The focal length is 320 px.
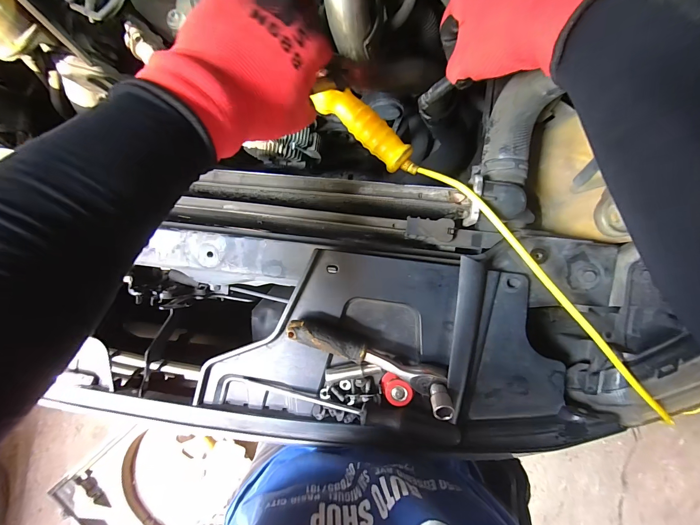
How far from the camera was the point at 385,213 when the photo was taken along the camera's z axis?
40.0 cm

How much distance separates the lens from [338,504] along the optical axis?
264 millimetres

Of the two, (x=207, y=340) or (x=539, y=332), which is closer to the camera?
(x=539, y=332)

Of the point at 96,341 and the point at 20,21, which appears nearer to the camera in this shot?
the point at 96,341

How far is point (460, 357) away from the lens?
325 millimetres

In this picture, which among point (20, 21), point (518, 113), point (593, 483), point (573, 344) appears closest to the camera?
point (518, 113)

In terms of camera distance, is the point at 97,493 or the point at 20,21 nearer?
the point at 20,21

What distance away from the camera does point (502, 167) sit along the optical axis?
12.86 inches

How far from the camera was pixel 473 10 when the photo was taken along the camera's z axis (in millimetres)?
242

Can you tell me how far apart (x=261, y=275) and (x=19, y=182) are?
0.808ft

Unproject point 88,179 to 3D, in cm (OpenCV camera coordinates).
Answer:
(-12.9, -4.1, 15.6)

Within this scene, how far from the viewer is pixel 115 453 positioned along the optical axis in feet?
4.20

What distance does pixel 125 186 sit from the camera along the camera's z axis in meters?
0.17

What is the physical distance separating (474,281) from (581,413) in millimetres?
179

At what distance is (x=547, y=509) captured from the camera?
3.881 feet

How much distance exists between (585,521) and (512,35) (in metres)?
1.71

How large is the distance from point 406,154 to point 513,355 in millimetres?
251

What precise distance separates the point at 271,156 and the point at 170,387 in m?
0.48

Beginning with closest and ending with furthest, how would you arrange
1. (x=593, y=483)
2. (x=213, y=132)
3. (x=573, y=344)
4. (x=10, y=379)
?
(x=10, y=379) < (x=213, y=132) < (x=573, y=344) < (x=593, y=483)

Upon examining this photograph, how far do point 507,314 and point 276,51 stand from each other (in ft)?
1.05

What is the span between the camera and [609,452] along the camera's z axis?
123.4 centimetres

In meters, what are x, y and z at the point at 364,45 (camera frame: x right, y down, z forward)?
(0.017, -0.261, 0.381)

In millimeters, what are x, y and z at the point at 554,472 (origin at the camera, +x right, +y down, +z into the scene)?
(777, 798, 1207)
